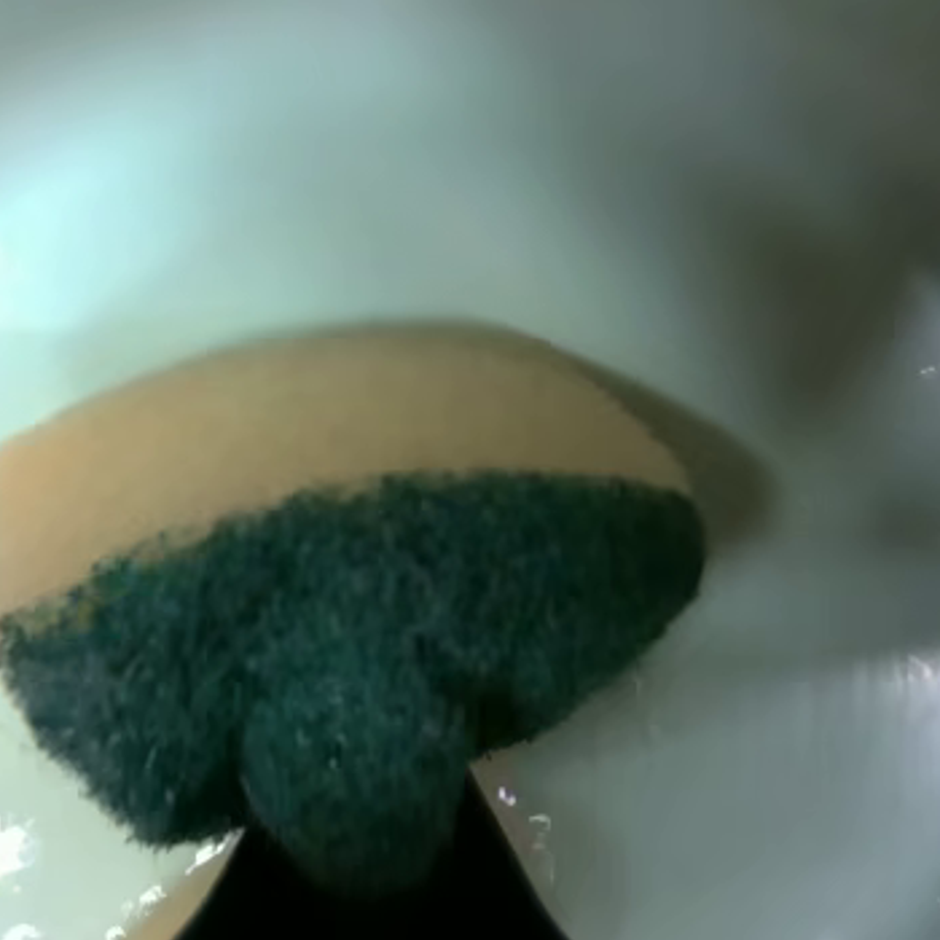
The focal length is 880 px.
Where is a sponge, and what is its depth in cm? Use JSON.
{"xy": [329, 554], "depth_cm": 7.5}
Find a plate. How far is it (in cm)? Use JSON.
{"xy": [852, 210], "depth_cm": 9.0}
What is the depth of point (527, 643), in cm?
8.1
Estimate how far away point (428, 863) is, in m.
0.072
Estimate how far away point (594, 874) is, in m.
0.108
